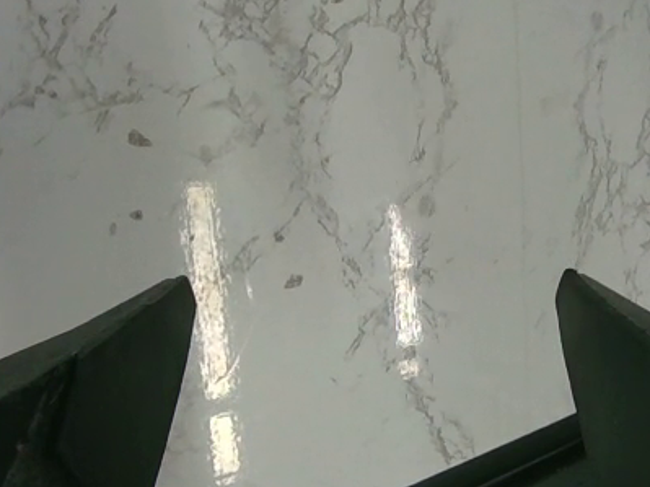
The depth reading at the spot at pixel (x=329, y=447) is 35.9 cm.
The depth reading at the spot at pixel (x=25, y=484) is 8.4 cm.
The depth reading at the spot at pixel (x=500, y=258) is 40.5 cm.
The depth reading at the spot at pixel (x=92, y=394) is 10.2 cm.
